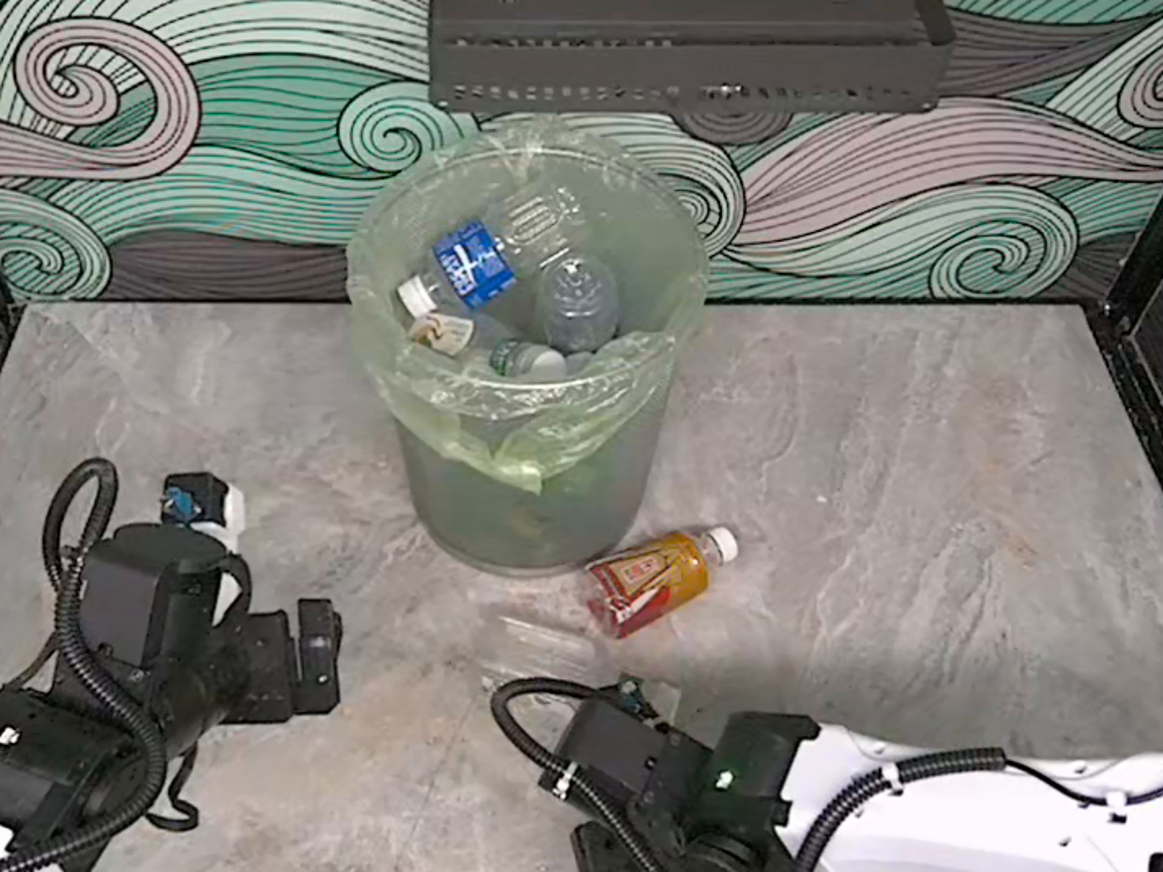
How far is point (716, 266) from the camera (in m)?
1.231
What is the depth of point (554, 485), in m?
0.891
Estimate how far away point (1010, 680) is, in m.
0.966
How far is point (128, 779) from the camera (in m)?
0.534
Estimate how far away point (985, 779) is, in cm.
51.8
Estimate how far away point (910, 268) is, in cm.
124.8
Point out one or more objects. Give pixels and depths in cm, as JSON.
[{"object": "green plastic bin liner", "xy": [644, 214], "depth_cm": 94.4}]
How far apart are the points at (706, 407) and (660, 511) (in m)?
0.135
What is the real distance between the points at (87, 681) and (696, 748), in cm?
32.8
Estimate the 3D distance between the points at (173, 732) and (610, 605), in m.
0.435
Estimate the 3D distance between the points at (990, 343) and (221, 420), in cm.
77.2
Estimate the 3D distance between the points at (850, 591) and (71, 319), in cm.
81.2
